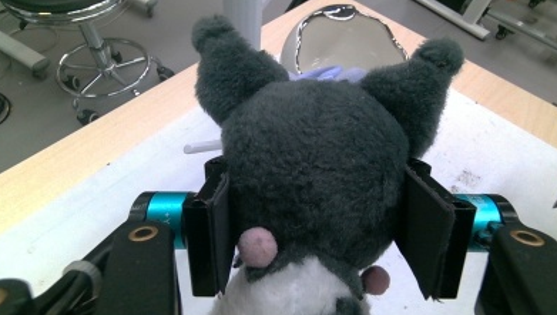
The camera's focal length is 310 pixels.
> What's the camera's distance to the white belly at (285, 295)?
Around 6.4 cm
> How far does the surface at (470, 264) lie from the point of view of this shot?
Around 29.1 cm
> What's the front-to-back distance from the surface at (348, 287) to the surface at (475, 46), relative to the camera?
Around 152.8 cm
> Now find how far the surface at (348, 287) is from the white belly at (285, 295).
Around 1.5 cm
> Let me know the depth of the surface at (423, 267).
Around 7.7 cm
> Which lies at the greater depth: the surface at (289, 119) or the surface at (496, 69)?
The surface at (496, 69)
